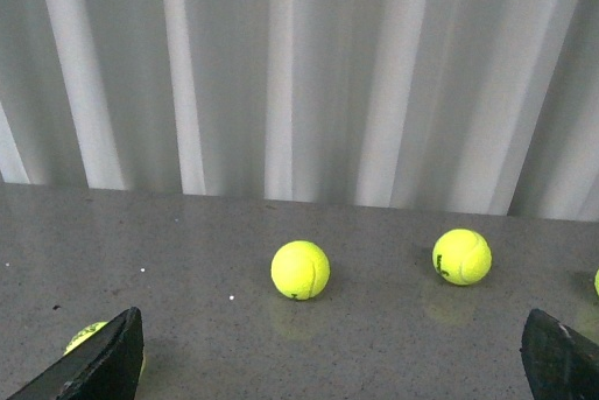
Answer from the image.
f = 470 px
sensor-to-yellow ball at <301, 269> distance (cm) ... 51
